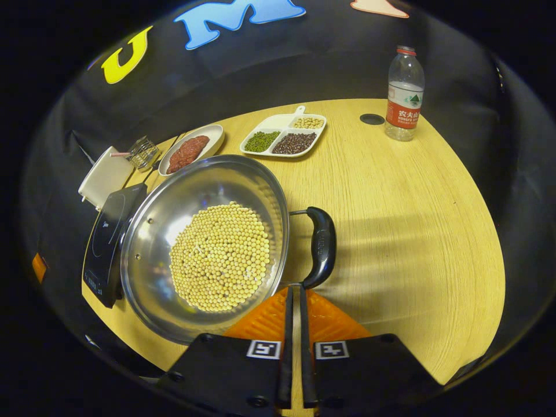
[INFO] the spot at <396, 240> or the spot at <145, 251> farther away: the spot at <145, 251>
[INFO] the pot at <157, 231> to the spot at <418, 95> dist: 49 cm
[INFO] depth of the pot at <157, 231>: 26 cm
[INFO] the spot at <167, 277> camera range: 23 cm
[INFO] point-to-point distance the spot at <402, 114>–the spot at <145, 251>: 49 cm
